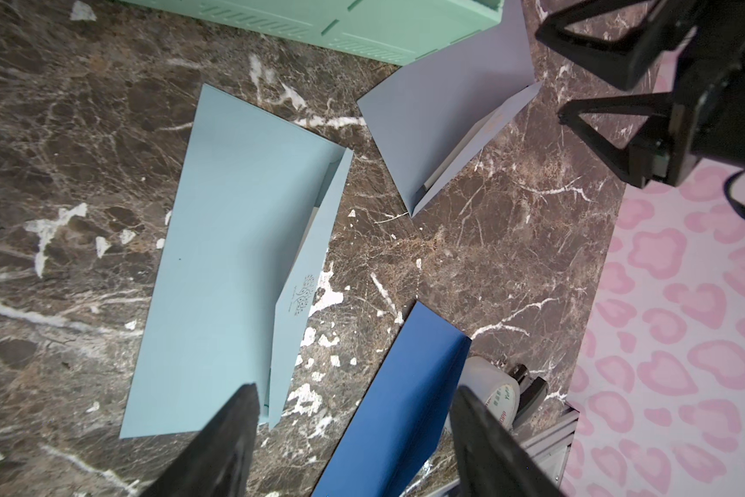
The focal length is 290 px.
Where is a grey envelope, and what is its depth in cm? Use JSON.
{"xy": [437, 110], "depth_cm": 26.8}
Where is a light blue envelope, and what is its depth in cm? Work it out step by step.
Location: (264, 175)
Edges: (161, 260), (313, 297)
Apparent size = √((313 − 161)² + (297 − 260)²) = 156 px
Actual size ≈ 10.4 cm
Depth = focal length × actual size / apparent size = 290 × 10.4 / 156 = 19.3 cm
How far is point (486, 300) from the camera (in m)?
0.37
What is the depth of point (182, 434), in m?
0.21
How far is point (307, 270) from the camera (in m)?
0.22
